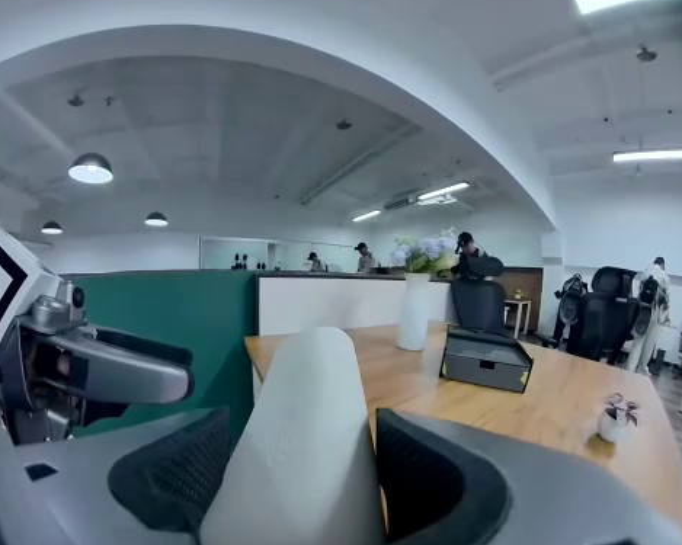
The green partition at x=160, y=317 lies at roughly 54 centimeters from the camera.
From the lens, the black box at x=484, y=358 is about 45 centimeters away.
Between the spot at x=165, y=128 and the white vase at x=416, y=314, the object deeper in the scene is the spot at x=165, y=128.
